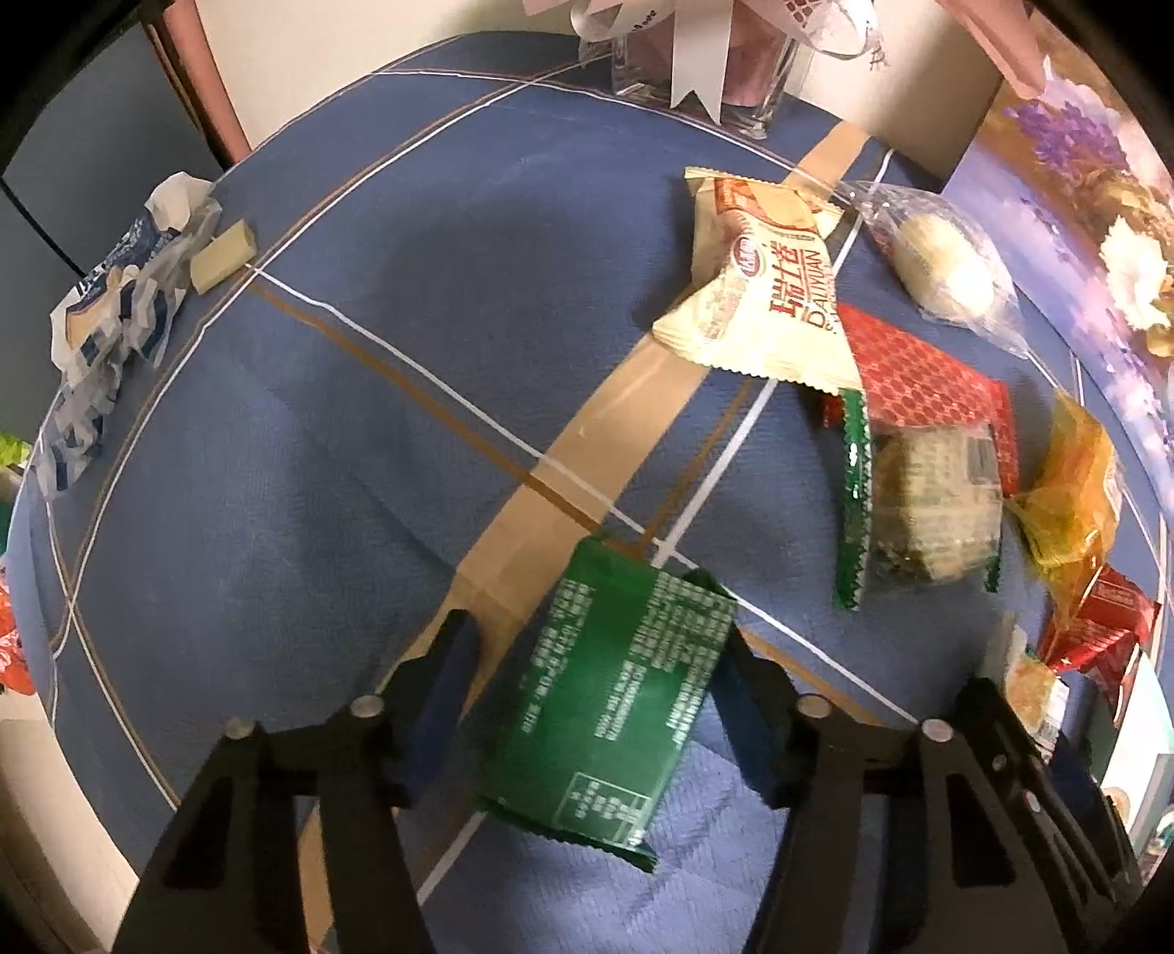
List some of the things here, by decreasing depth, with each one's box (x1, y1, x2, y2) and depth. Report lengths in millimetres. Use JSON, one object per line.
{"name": "red snack packet", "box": [824, 302, 1019, 496], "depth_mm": 134}
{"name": "beige snack packet", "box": [652, 167, 861, 394], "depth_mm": 114}

